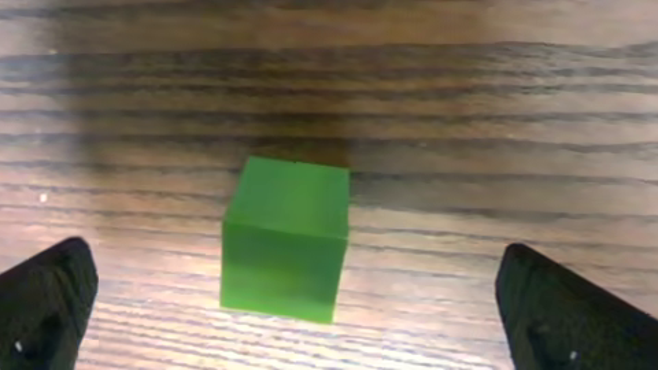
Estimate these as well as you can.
- What gripper opening do I need for the green cube?
- 1.0 in.
- Give the depth of the green cube relative to the camera.
- 3.7 in.
